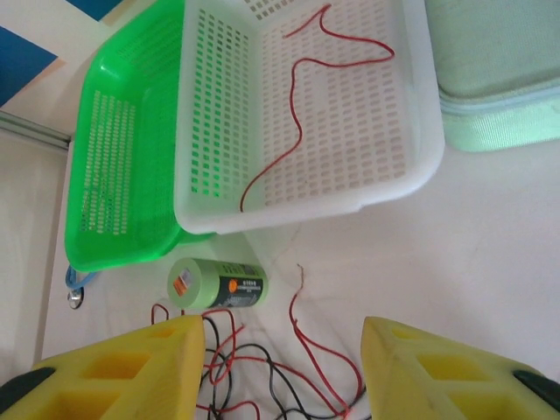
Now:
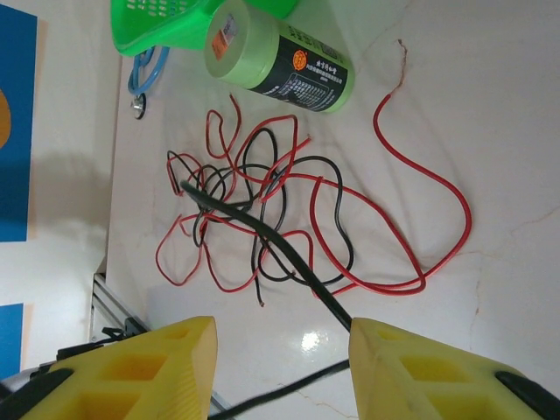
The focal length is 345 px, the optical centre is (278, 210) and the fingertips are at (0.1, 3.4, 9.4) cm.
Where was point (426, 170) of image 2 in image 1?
[326, 349]
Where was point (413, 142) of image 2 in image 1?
[315, 328]
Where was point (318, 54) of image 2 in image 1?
[242, 277]
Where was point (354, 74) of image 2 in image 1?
[267, 279]
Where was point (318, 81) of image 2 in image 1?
[245, 293]
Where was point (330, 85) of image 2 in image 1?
[253, 292]
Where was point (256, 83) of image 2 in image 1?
[207, 306]
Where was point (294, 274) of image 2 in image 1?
out of view
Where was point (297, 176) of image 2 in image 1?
[240, 358]
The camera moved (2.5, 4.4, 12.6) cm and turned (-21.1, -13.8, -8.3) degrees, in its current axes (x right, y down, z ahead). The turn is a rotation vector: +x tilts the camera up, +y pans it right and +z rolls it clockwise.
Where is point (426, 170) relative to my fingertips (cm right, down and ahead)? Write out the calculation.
Same point in image 1: (326, 349)
Lens distortion: small
Corrected for the turn = (326, 349) rotated by (21.1, 13.8, 8.3) degrees = (397, 230)
Disparity in y = 230 - 170 = 60 px
Pixels from centre = 230 - 210 = 20 px
Depth = (focal length · move down - pixels from centre · move ahead) / disparity = (345 · 4.4 - 20 · 12.6) / 60 = (1518 - 252) / 60 = 1266 / 60 = 21.1 cm
Right of the camera = (x - centre x) · depth / focal length = (426 - 278) · 21.1 / 345 = 9.1 cm
Down from the camera = (y - centre y) · depth / focal length = (170 - 210) · 21.1 / 345 = -2.4 cm
Offset = (right, down, depth) - fingertips = (9.1, -2.4, 21.1) - (0.1, 3.4, 9.4) = (9.0, -5.8, 11.7) cm
If I closed now, would that point be between the fingertips? no
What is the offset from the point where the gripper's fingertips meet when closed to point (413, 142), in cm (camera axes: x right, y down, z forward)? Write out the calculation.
Same point in image 1: (315, 328)
Lens distortion: small
Corrected for the turn = (315, 328) rotated by (21.1, 13.8, 8.3) degrees = (390, 209)
Disparity in y = 209 - 142 = 67 px
Pixels from centre = 209 - 210 = -1 px
Depth = (focal length · move down - pixels from centre · move ahead) / disparity = (345 · 4.4 - (-1) · 12.6) / 67 = (1518 - (-12.6)) / 67 = 1530.6 / 67 = 22.8 cm
Right of the camera = (x - centre x) · depth / focal length = (413 - 278) · 22.8 / 345 = 8.9 cm
Down from the camera = (y - centre y) · depth / focal length = (142 - 210) · 22.8 / 345 = -4.5 cm
Offset = (right, down, depth) - fingertips = (8.9, -4.5, 22.8) - (0.1, 3.4, 9.4) = (8.8, -7.9, 13.4) cm
If I closed now, would that point be between the fingertips? no
